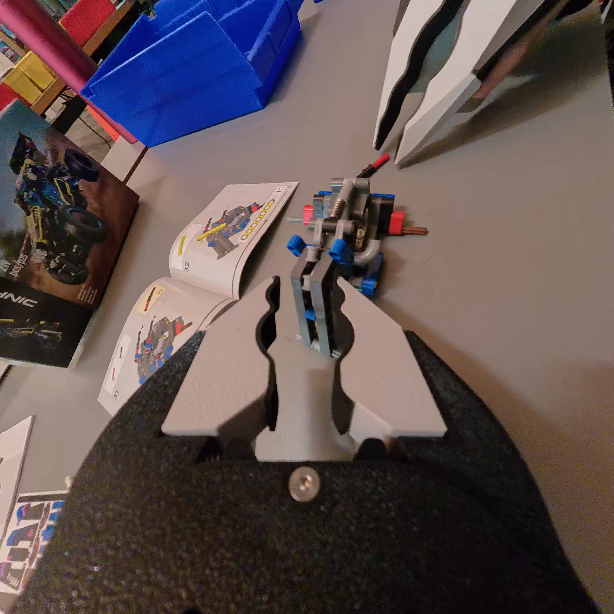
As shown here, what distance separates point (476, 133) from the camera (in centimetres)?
19.1

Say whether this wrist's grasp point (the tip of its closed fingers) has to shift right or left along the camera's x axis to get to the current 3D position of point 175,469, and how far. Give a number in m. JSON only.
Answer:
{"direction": "left", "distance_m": 0.029}

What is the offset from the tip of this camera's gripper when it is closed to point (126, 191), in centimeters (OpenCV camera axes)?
(-25.8, -15.0, 21.6)

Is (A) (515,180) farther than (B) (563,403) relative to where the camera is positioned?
Yes

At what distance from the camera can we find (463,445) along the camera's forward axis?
0.198ft

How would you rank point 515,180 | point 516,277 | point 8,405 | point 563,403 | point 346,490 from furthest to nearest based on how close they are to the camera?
point 8,405 → point 515,180 → point 516,277 → point 563,403 → point 346,490

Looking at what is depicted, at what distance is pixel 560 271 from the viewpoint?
0.135 meters

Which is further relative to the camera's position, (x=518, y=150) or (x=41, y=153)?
(x=41, y=153)

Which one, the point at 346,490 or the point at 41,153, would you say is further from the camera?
the point at 41,153

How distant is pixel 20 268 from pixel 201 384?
31.4 cm

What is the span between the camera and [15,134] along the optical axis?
0.874 feet

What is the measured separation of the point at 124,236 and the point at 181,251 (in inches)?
6.48

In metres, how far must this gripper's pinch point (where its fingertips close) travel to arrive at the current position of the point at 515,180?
0.150

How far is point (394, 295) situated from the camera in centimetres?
16.8

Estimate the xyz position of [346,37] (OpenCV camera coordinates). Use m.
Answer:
(0.051, -0.350, 0.335)

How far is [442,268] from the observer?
162 millimetres

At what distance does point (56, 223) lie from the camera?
0.285 m

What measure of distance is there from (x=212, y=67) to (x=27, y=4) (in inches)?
12.54

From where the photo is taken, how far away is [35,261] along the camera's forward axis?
0.263 meters

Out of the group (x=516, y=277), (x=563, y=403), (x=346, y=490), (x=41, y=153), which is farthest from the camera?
(x=41, y=153)

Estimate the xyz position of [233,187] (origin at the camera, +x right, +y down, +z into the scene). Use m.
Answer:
(-0.085, -0.138, 0.297)

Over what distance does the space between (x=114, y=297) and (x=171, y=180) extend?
188 millimetres

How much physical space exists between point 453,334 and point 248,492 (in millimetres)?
135

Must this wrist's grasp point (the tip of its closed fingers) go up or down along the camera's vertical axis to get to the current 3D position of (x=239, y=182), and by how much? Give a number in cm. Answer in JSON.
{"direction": "up", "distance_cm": 13.0}

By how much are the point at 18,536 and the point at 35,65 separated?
1968mm

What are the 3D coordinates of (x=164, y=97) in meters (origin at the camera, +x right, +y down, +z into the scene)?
(-0.199, -0.293, 0.360)

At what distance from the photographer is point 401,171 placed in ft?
0.679
